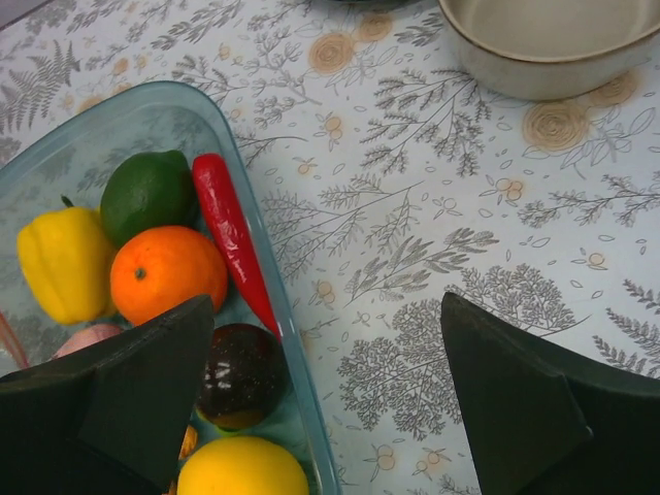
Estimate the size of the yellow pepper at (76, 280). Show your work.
Physical span ≈ 8.6 cm
Opposite edges: (47, 213), (93, 317)
Span in pixels = sqrt((93 - 47)^2 + (317 - 213)^2) = 114 px
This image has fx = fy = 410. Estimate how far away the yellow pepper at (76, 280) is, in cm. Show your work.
Depth = focal length * physical span / span in pixels = 410 * 8.6 / 114 = 30.9 cm
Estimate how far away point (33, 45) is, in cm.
47.2
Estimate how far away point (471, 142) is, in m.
0.28
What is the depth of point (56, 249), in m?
0.29
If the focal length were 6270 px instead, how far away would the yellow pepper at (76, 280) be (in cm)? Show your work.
Depth = focal length * physical span / span in pixels = 6270 * 8.6 / 114 = 473.0 cm
